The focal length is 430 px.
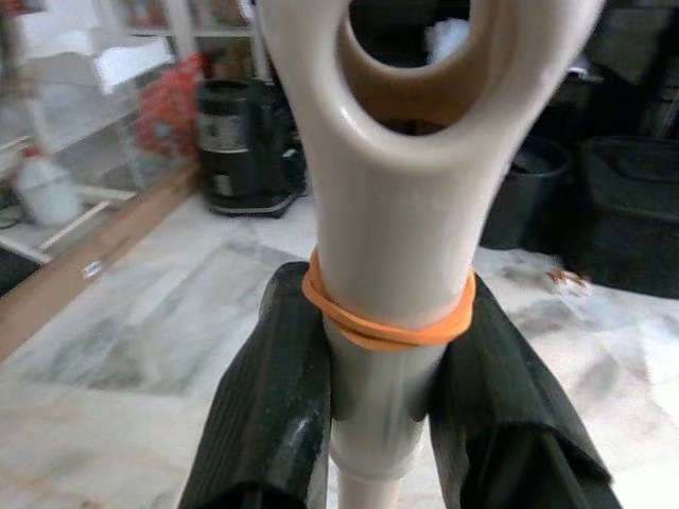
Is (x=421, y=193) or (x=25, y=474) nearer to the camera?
(x=421, y=193)

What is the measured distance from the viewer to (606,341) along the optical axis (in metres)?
1.027

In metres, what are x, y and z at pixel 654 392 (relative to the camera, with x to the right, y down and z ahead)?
(0.662, 0.300, 0.923)

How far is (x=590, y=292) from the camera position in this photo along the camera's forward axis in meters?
1.149

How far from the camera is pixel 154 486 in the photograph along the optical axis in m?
0.814

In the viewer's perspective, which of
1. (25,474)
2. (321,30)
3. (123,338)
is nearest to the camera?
(321,30)

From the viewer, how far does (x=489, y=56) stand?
0.074 metres

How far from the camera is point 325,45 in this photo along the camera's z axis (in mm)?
67

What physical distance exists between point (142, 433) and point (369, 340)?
0.979 metres

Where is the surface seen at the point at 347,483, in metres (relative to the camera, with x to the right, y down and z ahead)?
(0.001, 0.055, 0.104)

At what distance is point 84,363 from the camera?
1008 mm

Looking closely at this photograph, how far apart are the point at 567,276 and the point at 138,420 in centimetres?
108.5

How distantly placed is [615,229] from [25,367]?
4.699 ft

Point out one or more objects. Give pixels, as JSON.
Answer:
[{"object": "broom handle", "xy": [395, 256]}]

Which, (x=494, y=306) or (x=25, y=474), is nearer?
(x=494, y=306)

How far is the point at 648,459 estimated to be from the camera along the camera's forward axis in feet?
2.703

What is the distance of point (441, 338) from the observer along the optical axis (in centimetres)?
6.3
